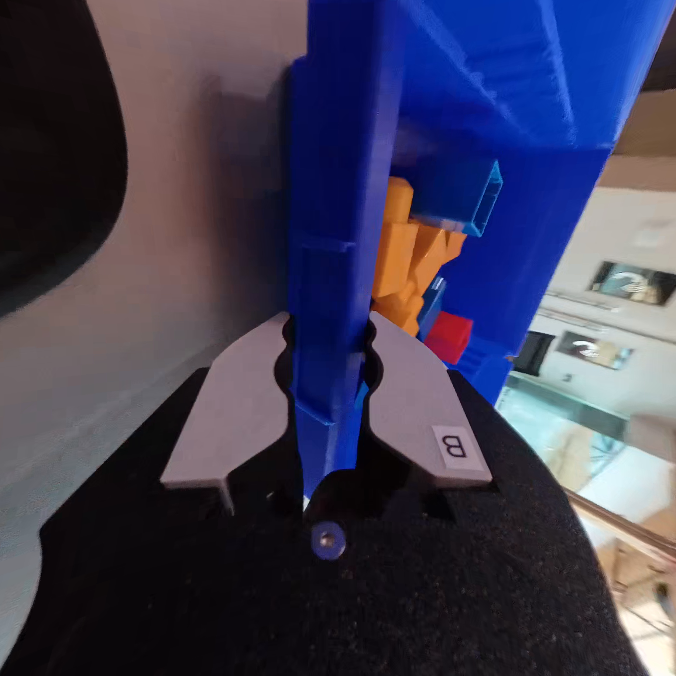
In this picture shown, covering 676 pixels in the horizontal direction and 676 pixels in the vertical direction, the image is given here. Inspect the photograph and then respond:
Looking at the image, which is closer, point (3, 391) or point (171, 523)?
point (171, 523)

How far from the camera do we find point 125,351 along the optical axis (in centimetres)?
9.9

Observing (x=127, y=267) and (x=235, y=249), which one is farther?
(x=235, y=249)

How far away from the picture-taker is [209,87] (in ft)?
0.297

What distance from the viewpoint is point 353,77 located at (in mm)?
78

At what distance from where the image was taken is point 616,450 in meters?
4.453

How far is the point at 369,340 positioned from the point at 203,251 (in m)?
0.072

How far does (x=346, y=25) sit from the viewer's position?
74mm

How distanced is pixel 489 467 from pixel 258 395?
5.9cm

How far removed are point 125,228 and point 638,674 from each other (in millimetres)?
137

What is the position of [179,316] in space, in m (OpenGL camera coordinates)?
(-0.059, 0.008, -0.110)

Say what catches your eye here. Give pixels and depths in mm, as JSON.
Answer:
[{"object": "red block", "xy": [449, 336], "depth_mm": 259}, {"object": "blue bin wall", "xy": [329, 212], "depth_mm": 98}, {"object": "blue block", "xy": [462, 199], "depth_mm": 156}]

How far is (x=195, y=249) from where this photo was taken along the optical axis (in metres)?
0.106

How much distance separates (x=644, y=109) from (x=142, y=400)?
628.8cm

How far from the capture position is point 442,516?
0.204 ft

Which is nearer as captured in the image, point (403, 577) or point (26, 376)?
point (403, 577)

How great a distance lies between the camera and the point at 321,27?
78 mm

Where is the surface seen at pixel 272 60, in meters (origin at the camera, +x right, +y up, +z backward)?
(-0.023, 0.097, -0.102)
